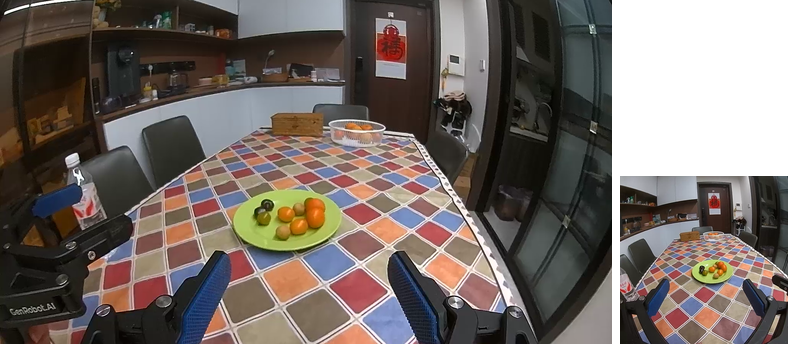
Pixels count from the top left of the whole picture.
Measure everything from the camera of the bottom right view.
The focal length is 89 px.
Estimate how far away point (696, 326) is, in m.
0.22
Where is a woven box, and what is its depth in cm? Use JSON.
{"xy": [689, 236], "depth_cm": 111.3}
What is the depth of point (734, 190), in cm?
200.1
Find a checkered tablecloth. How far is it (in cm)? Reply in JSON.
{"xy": [701, 312], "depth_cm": 26.7}
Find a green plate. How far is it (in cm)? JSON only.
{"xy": [726, 278], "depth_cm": 40.9}
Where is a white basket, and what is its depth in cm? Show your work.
Location: (713, 238)
Edge pixels: (703, 236), (723, 236)
Span in pixels = 723 - 703 = 20 px
Actual span ~ 24.3 cm
Depth = focal length * actual span / span in pixels = 89 * 24.3 / 20 = 108.1 cm
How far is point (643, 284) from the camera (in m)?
0.40
